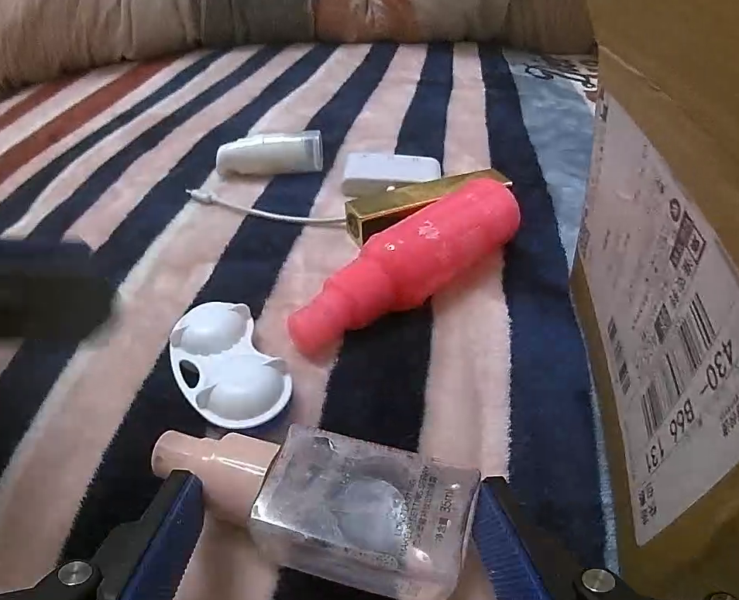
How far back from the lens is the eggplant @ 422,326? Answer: I'd need a view that shows the eggplant, and this one doesn't.
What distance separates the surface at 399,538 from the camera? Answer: 9.5cm.
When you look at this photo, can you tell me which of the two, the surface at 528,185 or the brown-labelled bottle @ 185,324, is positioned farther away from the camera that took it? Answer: This photo doesn't show any brown-labelled bottle.
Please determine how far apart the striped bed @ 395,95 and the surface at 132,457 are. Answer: 35.3cm.
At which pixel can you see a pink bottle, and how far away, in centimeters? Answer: 410,265, 17.7cm
